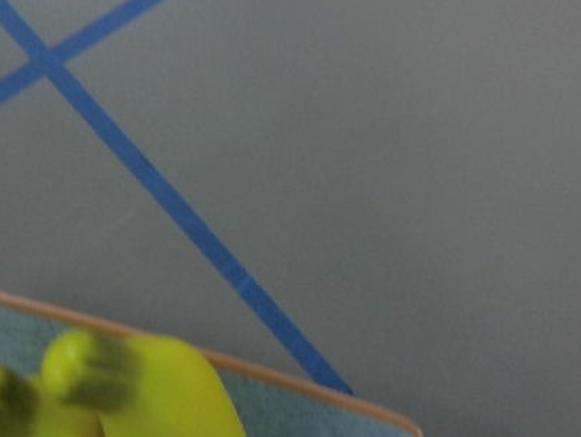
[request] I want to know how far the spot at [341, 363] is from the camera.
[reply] around 30.2 centimeters
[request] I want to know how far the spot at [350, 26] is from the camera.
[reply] around 36.2 centimeters
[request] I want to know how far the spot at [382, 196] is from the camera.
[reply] around 33.5 centimeters
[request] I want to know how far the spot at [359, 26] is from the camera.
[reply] around 36.4 centimeters
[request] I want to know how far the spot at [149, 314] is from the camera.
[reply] around 28.3 centimeters
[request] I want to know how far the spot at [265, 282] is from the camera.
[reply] around 30.3 centimeters
